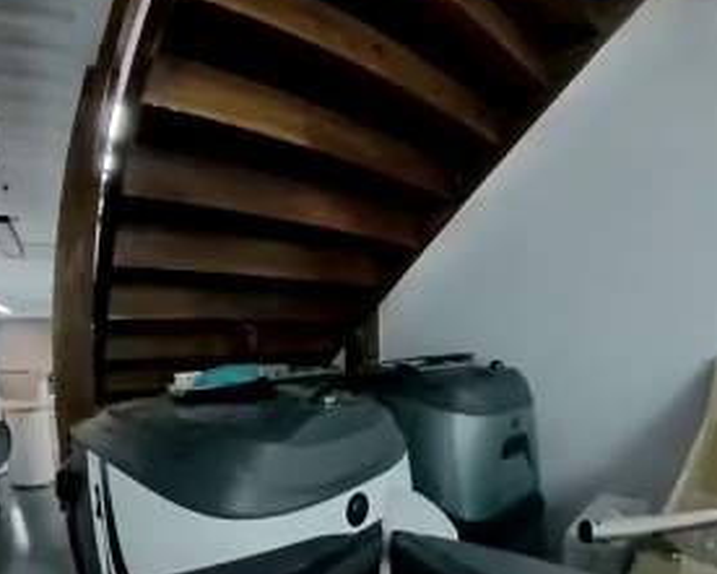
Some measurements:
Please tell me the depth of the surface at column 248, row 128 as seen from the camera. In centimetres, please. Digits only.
103.9
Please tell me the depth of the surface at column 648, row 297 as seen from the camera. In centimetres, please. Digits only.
106.9
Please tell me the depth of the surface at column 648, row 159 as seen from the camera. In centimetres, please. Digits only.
108.8
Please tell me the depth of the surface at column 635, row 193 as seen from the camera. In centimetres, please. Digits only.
111.7
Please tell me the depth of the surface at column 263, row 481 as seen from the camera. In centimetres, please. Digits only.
45.7
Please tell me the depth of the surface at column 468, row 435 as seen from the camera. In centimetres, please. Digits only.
94.4
